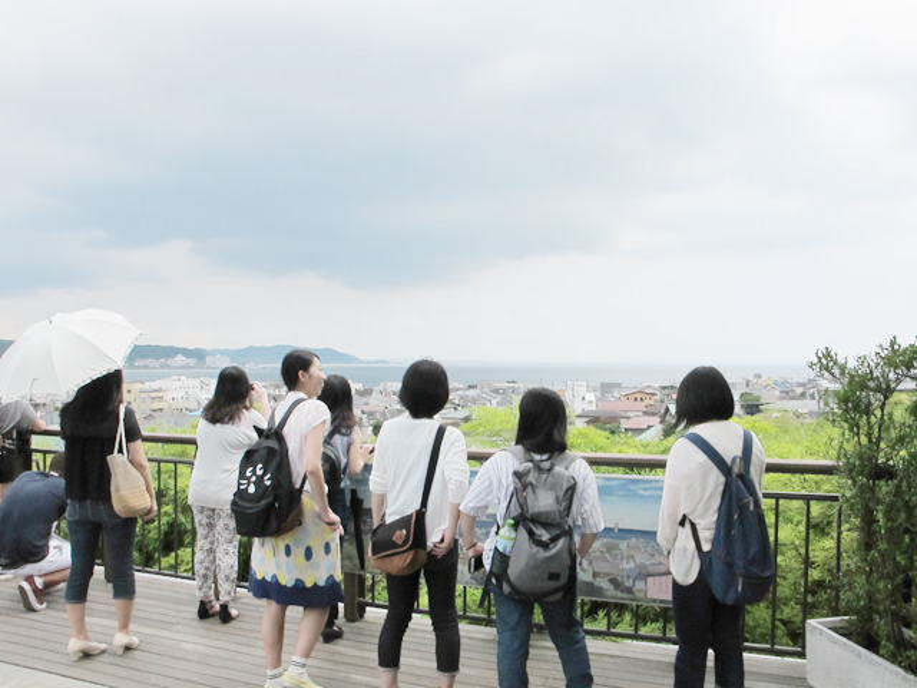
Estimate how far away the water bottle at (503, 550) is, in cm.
269.5
